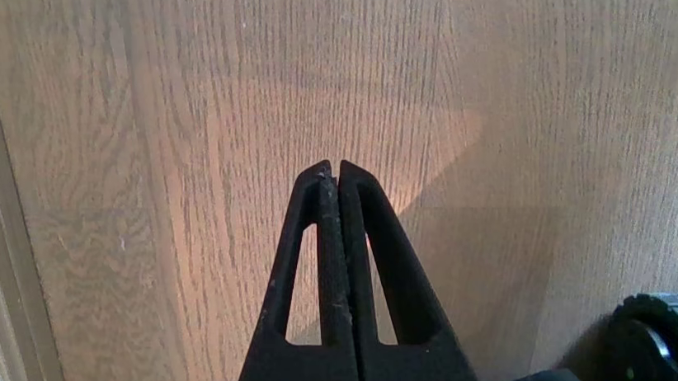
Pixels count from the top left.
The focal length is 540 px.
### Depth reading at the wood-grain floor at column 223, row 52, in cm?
43.6 cm

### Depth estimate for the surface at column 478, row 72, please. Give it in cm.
46.1 cm

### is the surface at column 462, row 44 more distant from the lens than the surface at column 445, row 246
no

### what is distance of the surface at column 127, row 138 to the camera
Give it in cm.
45.5 cm

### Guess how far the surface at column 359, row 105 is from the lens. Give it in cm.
46.4 cm

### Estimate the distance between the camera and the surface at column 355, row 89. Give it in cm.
45.8 cm

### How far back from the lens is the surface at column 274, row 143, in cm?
47.0 cm

